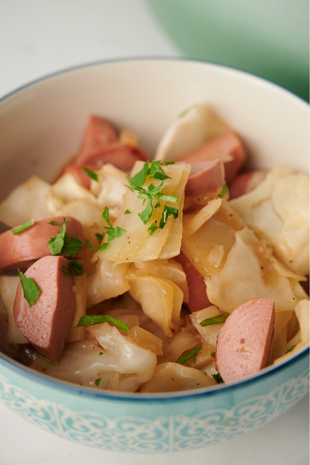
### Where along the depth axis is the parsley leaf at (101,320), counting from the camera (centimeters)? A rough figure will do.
26 centimeters

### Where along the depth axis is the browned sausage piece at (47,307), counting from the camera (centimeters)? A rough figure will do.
25 centimeters

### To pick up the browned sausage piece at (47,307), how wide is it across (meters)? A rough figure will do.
0.02 meters

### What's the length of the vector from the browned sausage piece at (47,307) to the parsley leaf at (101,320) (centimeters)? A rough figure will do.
2 centimeters

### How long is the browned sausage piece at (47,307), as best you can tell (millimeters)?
39 millimeters

